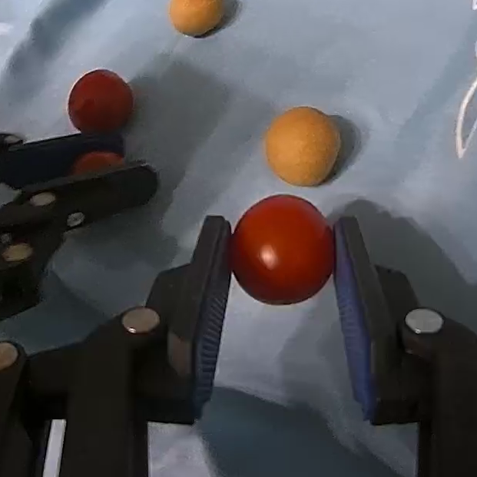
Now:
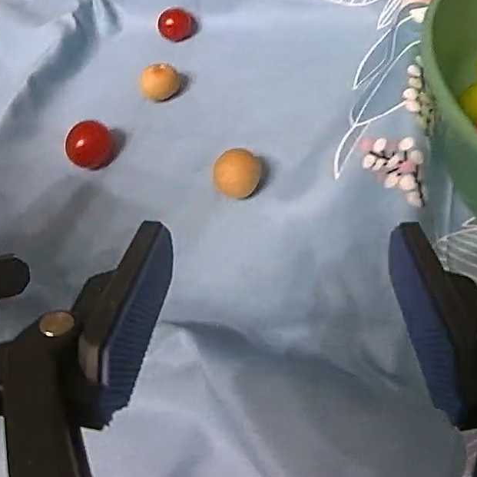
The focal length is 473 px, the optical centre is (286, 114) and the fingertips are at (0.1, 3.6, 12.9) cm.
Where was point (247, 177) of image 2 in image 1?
[317, 156]
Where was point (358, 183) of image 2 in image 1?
out of view
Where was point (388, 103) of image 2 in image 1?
out of view
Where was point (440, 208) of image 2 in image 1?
out of view
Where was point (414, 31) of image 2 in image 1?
out of view
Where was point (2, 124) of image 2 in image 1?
[0, 82]
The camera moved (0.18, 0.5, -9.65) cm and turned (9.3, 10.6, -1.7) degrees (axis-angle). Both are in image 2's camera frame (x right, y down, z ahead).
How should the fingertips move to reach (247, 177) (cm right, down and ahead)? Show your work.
Same point in image 1: (317, 156)
Lens distortion: small
Without the rotation = (317, 156) rotated by (-9.3, -10.6, 1.7) degrees = (226, 235)
Disparity in y = 235 - 177 = 58 px
Pixels from centre = 235 - 114 = 121 px
Depth = (focal length × move down - pixels from centre × move ahead) / disparity = (473 × 0.5 - 121 × (-9.65)) / 58 = (236.5 - (-1167.65)) / 58 = 1404.15 / 58 = 24.2 cm
Right of the camera = (x - centre x) × depth / focal length = (247 - 286) × 24.2 / 473 = -2.0 cm
Down from the camera = (y - centre y) × depth / focal length = (177 - 114) × 24.2 / 473 = 3.2 cm
Offset = (right, down, depth) - fingertips = (-2.0, 3.2, 24.2) - (0.1, 3.6, 12.9) = (-2.1, -0.4, 11.3) cm
Between the fingers? no
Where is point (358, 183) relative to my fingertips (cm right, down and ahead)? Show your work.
Same point in image 1: out of view, so can't triangulate
Estimated depth ≈ 23.0 cm
Right of the camera = (x - centre x) × depth / focal length = (358 - 286) × 23.0 / 473 = 3.5 cm
Down from the camera = (y - centre y) × depth / focal length = (183 - 114) × 23.0 / 473 = 3.4 cm
Offset = (right, down, depth) - fingertips = (3.5, 3.4, 23.0) - (0.1, 3.6, 12.9) = (3.4, -0.2, 10.1) cm
Between the fingers? no
